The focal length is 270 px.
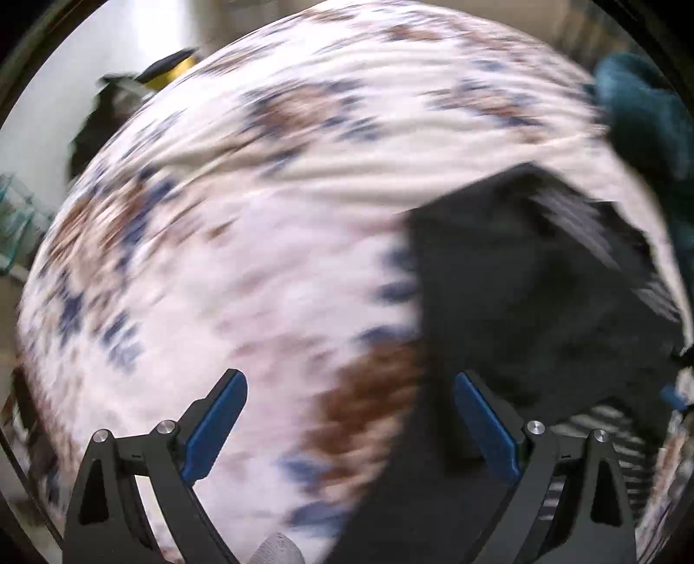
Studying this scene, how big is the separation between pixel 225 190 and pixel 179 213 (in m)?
0.06

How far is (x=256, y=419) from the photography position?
176 mm

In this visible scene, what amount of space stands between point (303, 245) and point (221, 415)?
0.542 feet

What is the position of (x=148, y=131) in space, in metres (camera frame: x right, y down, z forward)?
(-0.366, -0.297, 0.314)

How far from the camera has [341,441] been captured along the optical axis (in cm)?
17.2

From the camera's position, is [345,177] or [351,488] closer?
[351,488]

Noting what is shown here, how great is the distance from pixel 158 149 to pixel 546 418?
1.906ft

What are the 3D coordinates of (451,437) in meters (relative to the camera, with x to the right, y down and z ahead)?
(0.077, 0.107, 0.165)

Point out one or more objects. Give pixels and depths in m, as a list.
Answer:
- bedspread (243,242): 0.226 m

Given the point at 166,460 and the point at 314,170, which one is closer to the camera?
the point at 166,460

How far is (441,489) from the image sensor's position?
14.9 cm

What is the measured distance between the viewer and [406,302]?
0.681 feet

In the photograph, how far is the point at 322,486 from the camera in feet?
0.52

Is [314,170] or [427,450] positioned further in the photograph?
[314,170]

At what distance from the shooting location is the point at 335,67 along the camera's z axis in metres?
0.33

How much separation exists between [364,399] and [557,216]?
287mm

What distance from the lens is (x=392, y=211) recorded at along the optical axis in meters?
0.24

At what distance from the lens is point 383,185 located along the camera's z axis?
9.73 inches
